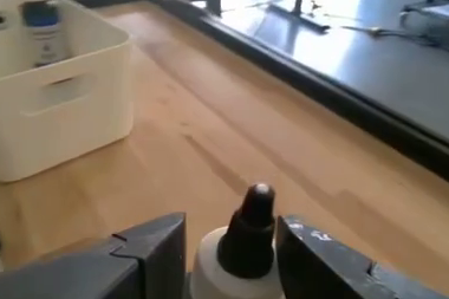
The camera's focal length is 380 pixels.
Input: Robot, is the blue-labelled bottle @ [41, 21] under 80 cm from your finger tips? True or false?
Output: True.
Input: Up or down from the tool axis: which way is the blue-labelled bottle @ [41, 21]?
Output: Up.
